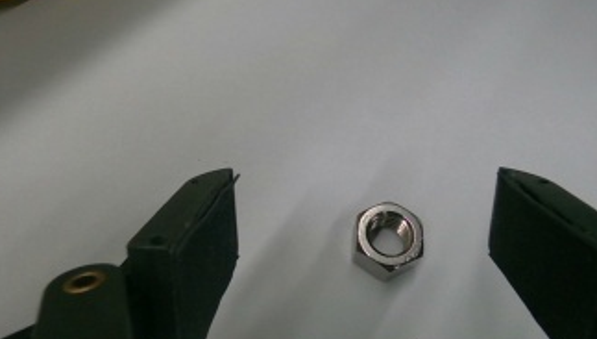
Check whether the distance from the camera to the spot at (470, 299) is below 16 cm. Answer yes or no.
yes

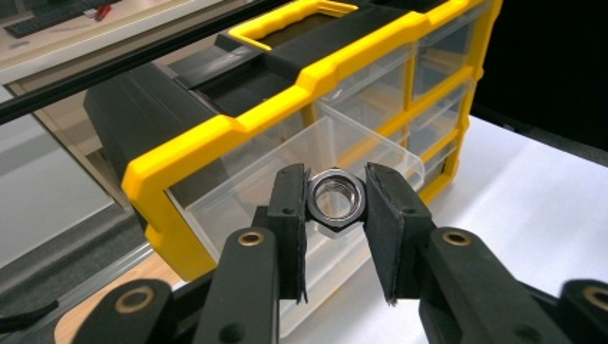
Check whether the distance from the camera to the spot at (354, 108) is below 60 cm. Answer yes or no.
yes

